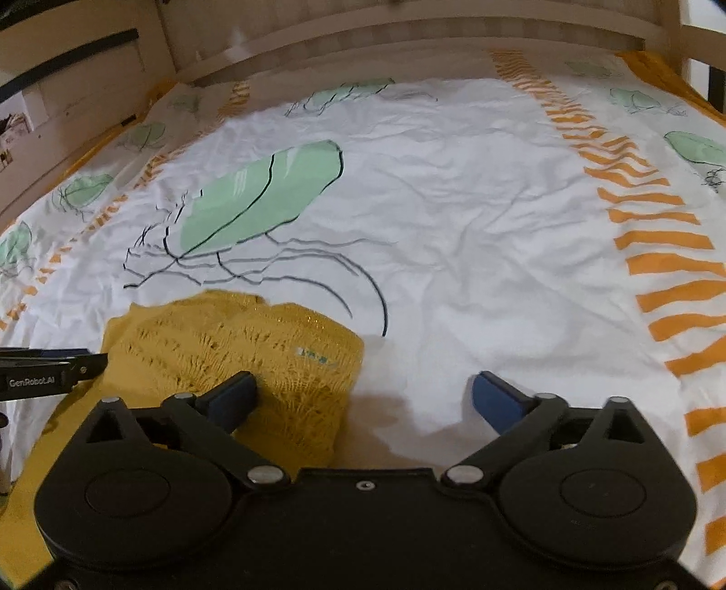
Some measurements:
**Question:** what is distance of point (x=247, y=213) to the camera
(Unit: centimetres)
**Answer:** 35 centimetres

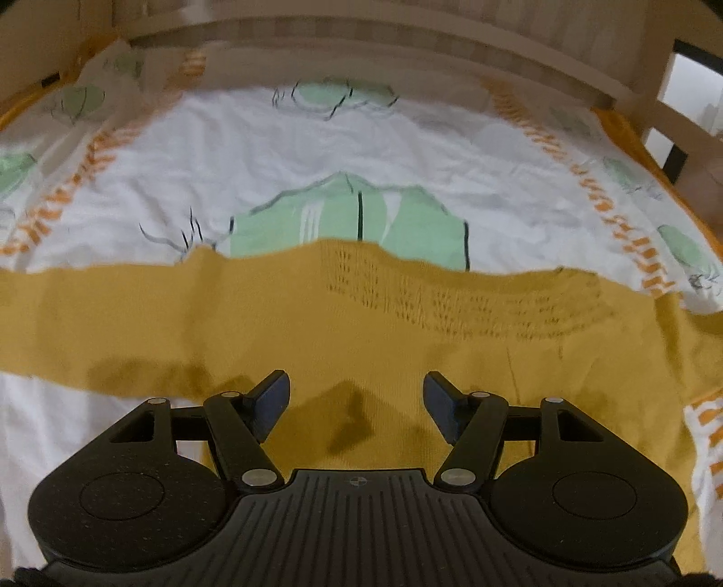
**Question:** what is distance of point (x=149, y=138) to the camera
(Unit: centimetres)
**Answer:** 43 centimetres

